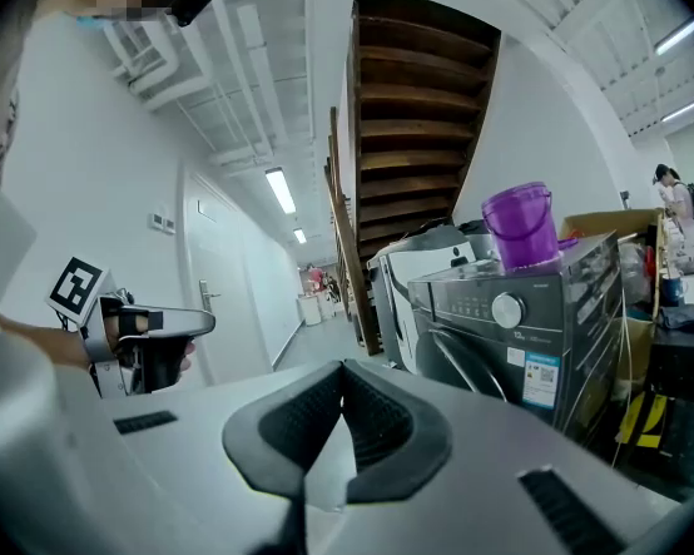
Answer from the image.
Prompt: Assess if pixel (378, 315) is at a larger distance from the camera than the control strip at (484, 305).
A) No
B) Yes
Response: B)

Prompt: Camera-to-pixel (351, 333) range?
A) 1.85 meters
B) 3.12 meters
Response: B)

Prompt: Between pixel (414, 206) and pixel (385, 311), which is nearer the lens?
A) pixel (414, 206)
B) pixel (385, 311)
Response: B)

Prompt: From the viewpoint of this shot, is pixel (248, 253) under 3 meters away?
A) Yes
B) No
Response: A)

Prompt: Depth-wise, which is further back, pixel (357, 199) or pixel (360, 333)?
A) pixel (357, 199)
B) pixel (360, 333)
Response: B)

